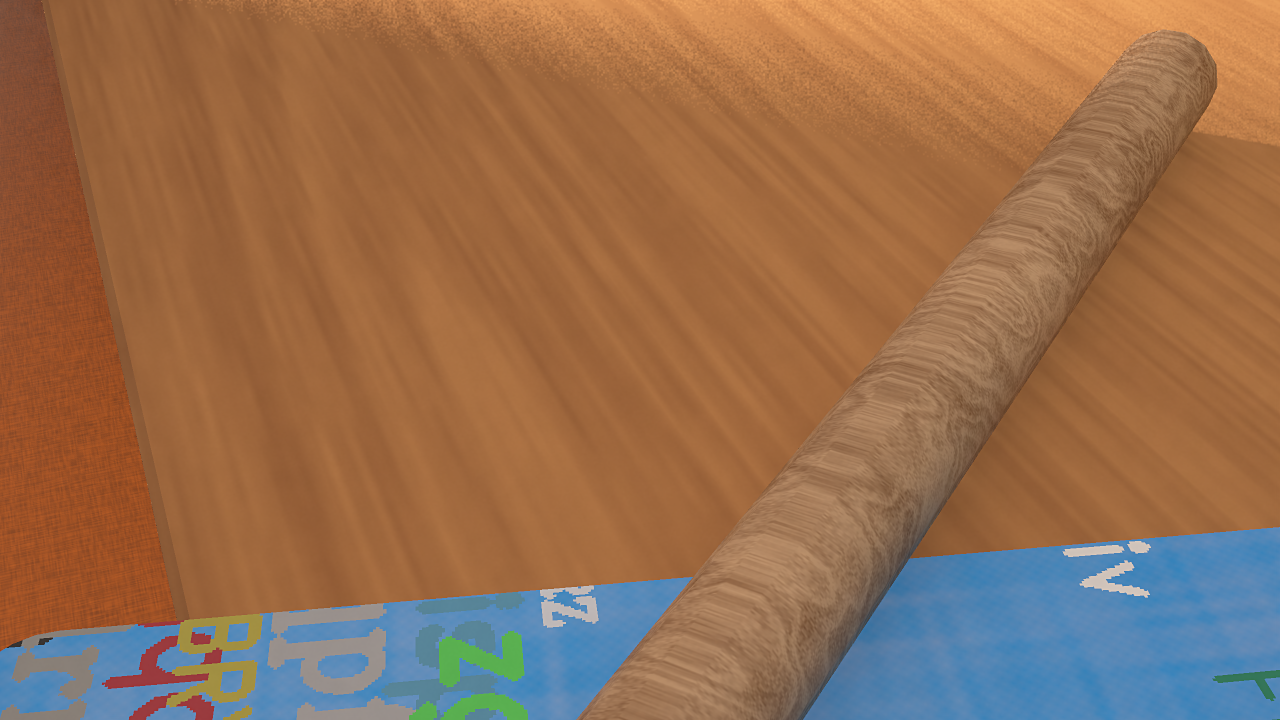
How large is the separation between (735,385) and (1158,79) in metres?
0.139

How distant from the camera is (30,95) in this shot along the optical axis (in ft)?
7.842

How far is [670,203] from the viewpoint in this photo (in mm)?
388

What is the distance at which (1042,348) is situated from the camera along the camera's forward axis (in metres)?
0.306

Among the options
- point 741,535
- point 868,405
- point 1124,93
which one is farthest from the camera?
point 1124,93

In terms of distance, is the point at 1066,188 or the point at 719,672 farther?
the point at 1066,188

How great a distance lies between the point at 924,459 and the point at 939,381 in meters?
0.019

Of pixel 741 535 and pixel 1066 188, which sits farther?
pixel 1066 188

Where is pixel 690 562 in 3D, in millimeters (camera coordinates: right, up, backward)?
(9, -34, -277)

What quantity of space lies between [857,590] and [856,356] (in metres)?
0.096

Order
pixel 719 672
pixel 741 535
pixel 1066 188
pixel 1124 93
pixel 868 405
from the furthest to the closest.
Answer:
1. pixel 1124 93
2. pixel 1066 188
3. pixel 868 405
4. pixel 741 535
5. pixel 719 672

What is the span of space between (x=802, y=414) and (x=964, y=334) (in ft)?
0.128

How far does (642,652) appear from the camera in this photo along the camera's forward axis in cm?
22.4

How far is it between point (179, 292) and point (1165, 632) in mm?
215

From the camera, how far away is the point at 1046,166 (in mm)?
346

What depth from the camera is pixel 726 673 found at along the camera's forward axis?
8.62 inches

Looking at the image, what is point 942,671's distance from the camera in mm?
253

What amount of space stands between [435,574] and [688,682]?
0.072 m

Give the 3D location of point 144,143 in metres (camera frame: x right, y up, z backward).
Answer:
(-0.127, 0.055, -0.420)

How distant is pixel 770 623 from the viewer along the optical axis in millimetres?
228

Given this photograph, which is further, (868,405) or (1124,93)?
(1124,93)

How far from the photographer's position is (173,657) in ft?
0.846

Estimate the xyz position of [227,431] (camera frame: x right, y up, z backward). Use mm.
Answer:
(-78, -14, -311)
